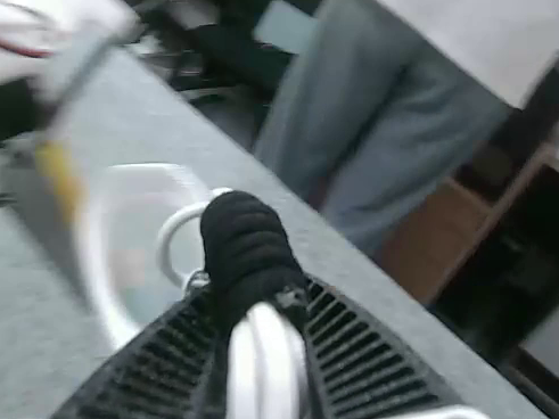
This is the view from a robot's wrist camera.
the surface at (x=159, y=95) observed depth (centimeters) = 66.0
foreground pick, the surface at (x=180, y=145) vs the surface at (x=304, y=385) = surface at (x=304, y=385)
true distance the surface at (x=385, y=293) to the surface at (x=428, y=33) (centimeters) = 39.8
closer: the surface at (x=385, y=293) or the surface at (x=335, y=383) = surface at (x=335, y=383)
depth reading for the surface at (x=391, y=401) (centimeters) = 8.8
